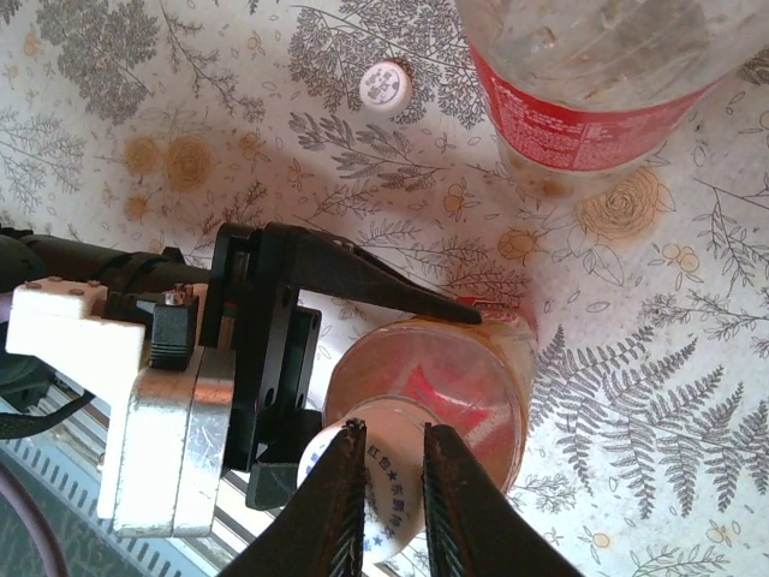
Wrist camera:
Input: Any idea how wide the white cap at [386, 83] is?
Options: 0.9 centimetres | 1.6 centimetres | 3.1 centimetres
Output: 3.1 centimetres
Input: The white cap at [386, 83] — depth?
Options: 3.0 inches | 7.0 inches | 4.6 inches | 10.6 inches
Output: 10.6 inches
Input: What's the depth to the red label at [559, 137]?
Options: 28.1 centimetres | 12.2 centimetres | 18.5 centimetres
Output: 12.2 centimetres
